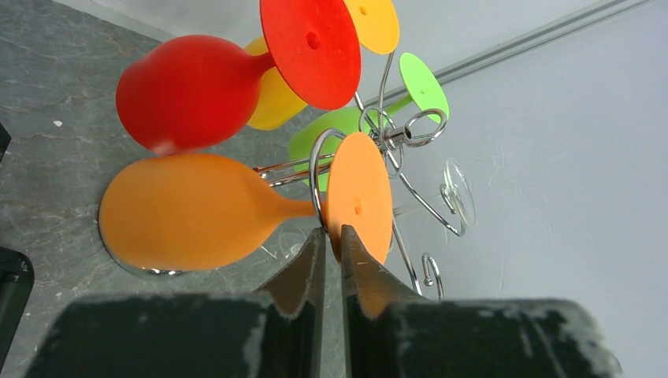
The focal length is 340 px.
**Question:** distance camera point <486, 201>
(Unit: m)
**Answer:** 0.75 meters.

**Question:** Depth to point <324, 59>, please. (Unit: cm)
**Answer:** Roughly 18 centimeters.

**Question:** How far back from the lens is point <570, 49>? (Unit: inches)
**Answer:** Point <570, 49> sits about 26 inches away.

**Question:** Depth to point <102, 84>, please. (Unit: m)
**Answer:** 0.41 meters from the camera.

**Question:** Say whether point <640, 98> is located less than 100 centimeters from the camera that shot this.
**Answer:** Yes.

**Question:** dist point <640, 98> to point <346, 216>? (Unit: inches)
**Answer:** About 28 inches, straight-line.

